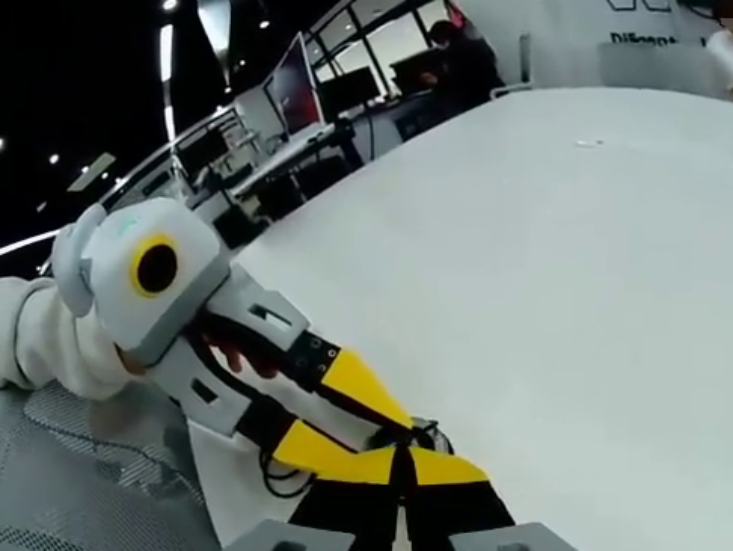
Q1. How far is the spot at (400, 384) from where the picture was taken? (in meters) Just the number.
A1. 0.183

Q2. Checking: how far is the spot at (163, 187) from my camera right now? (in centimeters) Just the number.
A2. 388.7

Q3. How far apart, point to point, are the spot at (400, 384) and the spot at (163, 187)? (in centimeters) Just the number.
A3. 497.4

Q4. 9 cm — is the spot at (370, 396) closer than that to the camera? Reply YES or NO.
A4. NO

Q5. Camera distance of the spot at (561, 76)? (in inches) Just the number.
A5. 57.0

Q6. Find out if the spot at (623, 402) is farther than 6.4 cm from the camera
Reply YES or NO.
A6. YES

